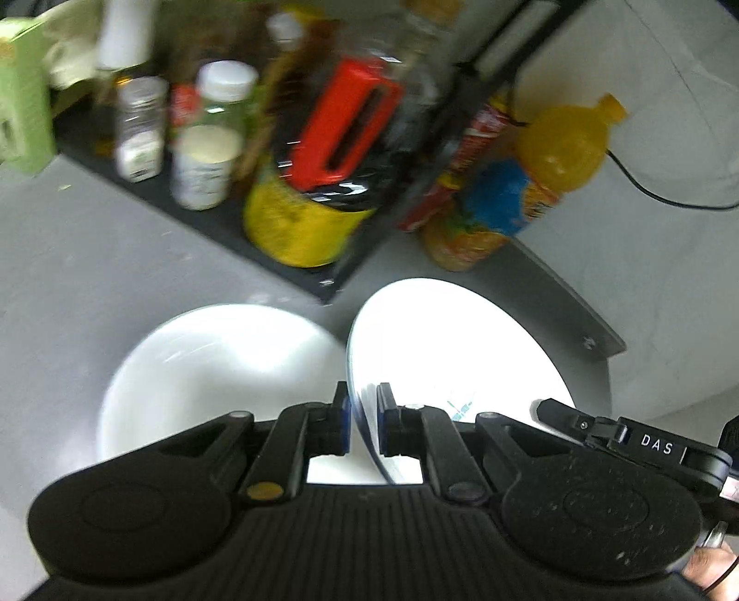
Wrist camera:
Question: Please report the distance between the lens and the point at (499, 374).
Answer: 20.9 cm.

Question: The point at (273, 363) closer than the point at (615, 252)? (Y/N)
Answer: Y.

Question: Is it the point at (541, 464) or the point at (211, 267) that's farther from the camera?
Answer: The point at (211, 267).

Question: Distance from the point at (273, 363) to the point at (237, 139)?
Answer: 18.1 cm.

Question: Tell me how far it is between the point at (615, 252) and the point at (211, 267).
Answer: 52.6 cm.

